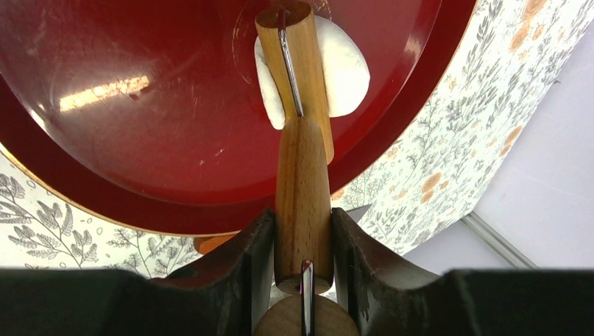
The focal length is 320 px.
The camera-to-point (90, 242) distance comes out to 22.6 cm.
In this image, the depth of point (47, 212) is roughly 19.5 cm.
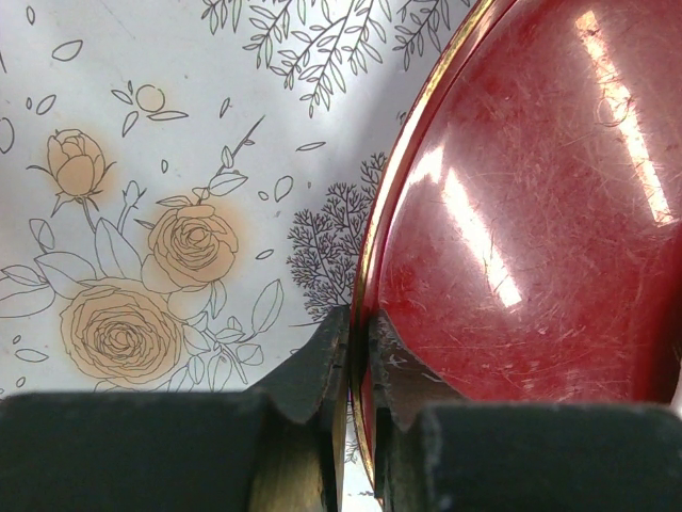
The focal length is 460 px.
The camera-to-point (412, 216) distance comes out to 14.1 cm.
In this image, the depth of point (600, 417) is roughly 3.2 cm.
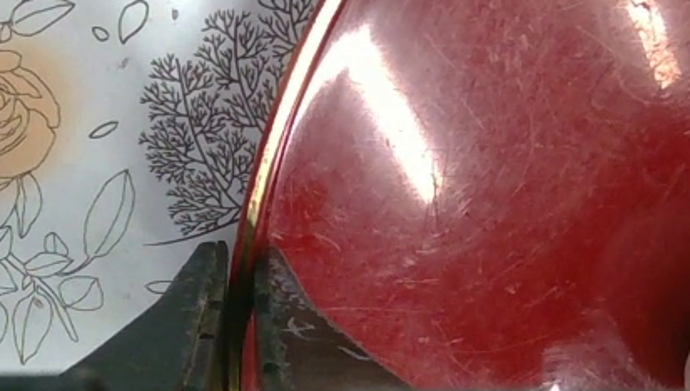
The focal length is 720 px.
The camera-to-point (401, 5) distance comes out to 13.7 cm.
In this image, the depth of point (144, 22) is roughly 13.0 cm.
